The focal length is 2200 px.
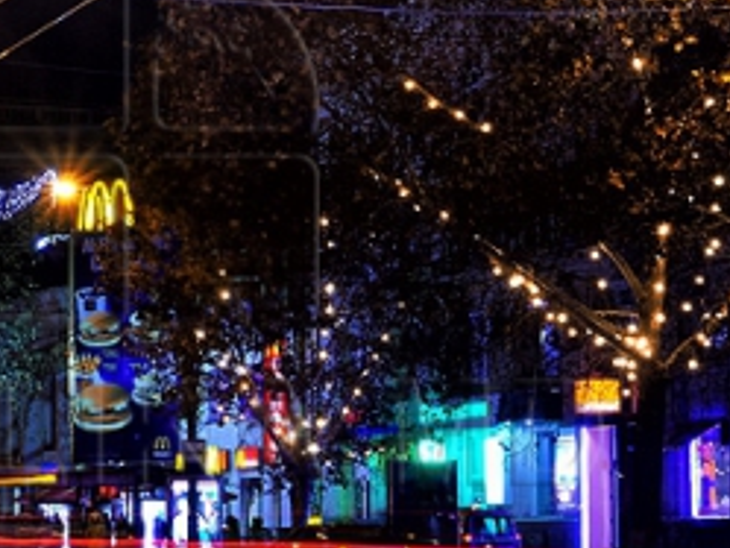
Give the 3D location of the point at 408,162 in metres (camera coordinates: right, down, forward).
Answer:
(0.71, -1.83, 36.41)

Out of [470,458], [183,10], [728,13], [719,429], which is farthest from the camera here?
[470,458]

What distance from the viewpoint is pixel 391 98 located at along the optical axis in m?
35.3

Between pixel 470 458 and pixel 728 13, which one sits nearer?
pixel 728 13

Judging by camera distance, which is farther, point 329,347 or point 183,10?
point 329,347

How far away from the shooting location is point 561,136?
35214 mm

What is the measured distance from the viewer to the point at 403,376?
164 feet

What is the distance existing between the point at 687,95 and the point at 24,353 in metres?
34.4

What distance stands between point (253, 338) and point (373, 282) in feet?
12.1

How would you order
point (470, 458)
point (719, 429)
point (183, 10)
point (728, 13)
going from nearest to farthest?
point (728, 13)
point (183, 10)
point (719, 429)
point (470, 458)

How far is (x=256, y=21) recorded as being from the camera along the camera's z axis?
3703 centimetres

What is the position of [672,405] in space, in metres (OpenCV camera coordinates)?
(6.39, 2.75, 47.18)

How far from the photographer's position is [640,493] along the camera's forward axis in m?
41.3

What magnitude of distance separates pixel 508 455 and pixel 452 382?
7.22 meters

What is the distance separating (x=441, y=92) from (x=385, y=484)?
1043 inches

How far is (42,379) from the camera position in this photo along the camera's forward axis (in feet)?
219

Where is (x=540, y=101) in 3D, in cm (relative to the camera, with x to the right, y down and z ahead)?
(262, -260, 3345)

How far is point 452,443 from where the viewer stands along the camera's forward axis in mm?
57158

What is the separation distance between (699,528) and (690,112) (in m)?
18.7

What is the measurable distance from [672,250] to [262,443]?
23147 mm

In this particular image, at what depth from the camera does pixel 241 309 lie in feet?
146

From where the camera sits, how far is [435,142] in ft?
117
